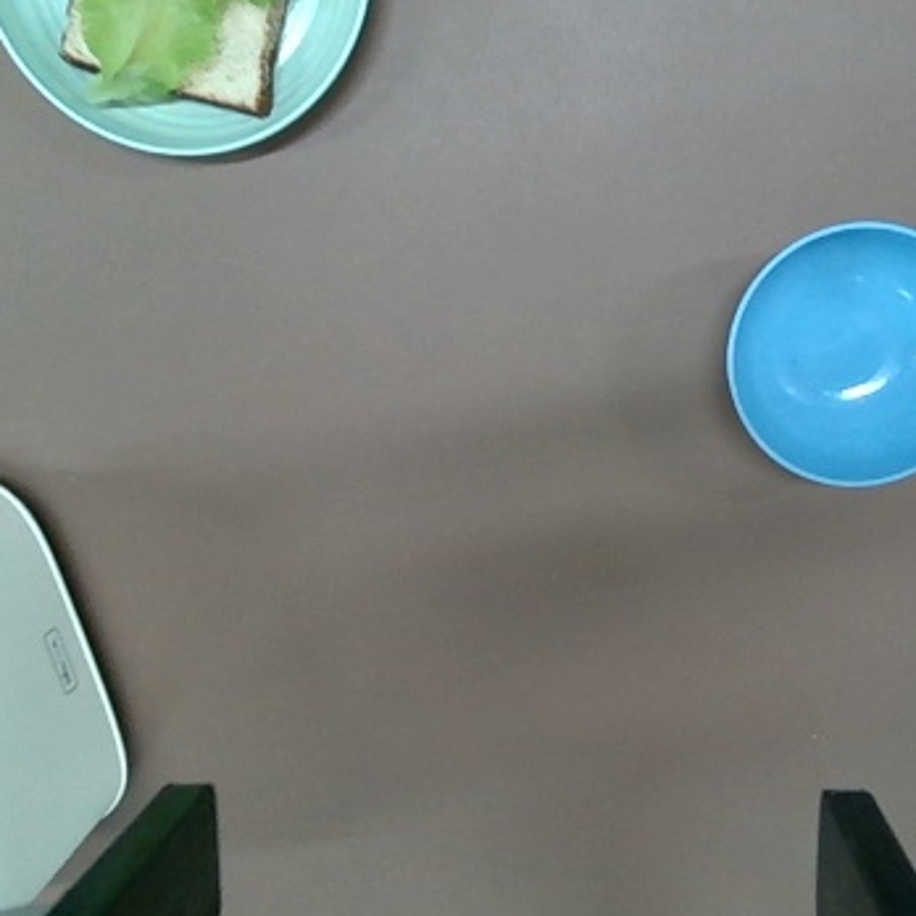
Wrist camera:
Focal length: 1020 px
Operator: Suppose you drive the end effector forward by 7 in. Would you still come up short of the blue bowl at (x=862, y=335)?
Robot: yes
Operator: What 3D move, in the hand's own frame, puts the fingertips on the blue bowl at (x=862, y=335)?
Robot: right: 6.2 in, then up: 3.0 in, then forward: 15.4 in
